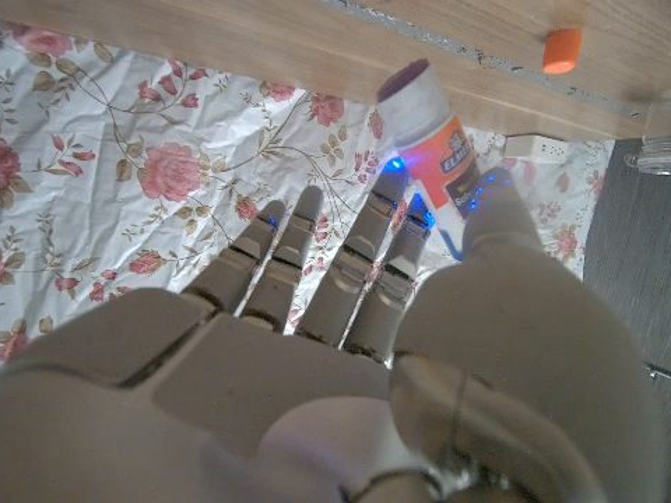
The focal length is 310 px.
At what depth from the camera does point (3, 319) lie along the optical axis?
43.0 centimetres

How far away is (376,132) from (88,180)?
45.2 cm

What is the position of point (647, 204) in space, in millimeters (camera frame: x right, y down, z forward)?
(1496, -205, 1455)

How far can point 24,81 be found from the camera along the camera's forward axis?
0.397 meters

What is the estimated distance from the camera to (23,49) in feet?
1.277

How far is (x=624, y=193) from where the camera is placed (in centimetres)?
154.1

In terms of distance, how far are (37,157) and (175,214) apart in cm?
16.4

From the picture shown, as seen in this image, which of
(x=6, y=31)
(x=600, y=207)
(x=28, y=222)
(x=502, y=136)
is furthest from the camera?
(x=600, y=207)

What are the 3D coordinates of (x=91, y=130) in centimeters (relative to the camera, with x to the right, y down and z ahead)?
(-32.4, -14.8, 43.2)

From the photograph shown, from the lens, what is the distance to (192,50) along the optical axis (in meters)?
0.405

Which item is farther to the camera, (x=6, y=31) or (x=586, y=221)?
(x=586, y=221)

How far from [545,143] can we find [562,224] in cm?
24.0

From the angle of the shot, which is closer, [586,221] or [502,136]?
[502,136]

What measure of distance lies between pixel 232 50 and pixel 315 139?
18.3 centimetres

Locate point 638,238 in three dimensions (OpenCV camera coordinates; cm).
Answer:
(148.2, -5.8, 148.3)

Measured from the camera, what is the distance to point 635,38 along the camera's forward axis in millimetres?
273

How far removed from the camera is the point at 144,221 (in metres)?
0.471

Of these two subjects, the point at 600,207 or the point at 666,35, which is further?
the point at 600,207

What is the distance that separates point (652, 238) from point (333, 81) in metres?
1.799

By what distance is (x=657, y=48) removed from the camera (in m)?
0.286

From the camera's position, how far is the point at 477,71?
379 millimetres

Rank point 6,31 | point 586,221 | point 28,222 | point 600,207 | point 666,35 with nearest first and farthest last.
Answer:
1. point 666,35
2. point 6,31
3. point 28,222
4. point 586,221
5. point 600,207

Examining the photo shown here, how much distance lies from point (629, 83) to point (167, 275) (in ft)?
2.188
